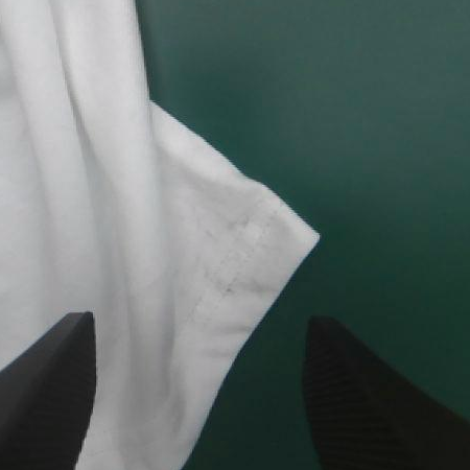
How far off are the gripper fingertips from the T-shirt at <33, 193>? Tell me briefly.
Around 8.1 centimeters to the T-shirt at <33, 193>.
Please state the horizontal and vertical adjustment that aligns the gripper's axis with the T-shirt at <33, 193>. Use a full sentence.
The gripper should go 5.4 centimeters to the left and 2.1 centimeters up.
